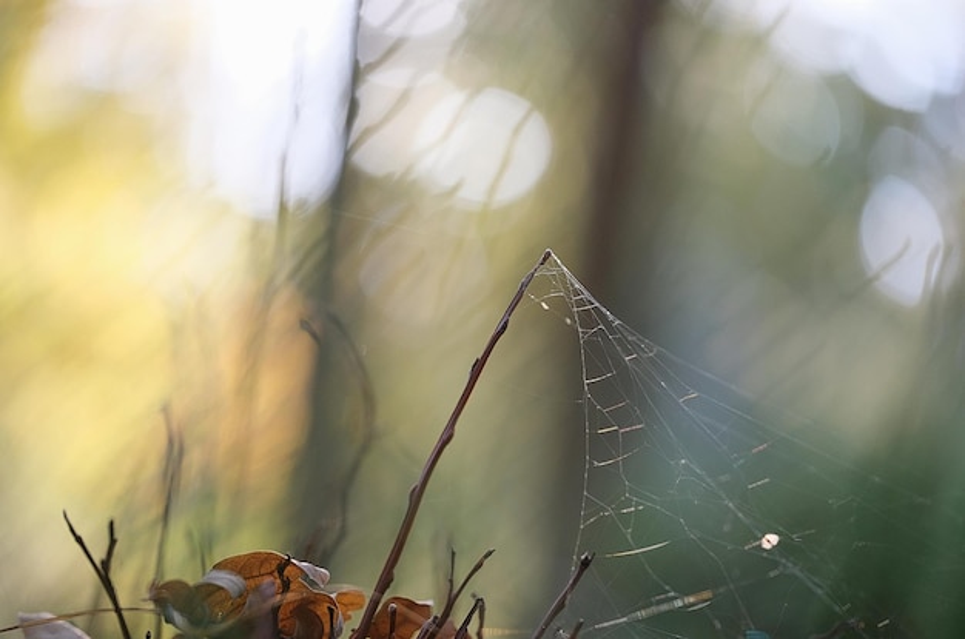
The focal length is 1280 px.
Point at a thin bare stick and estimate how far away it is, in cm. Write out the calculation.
Position in the image: (463, 585)
Endpoints: (440, 618), (490, 548)
Apparent size = √((490 − 440)² + (618 − 548)²) = 86 px
Actual size ≈ 3.2 cm
Distance = focal length × actual size / apparent size = 1280 × 3.2 / 86 = 47.6 cm
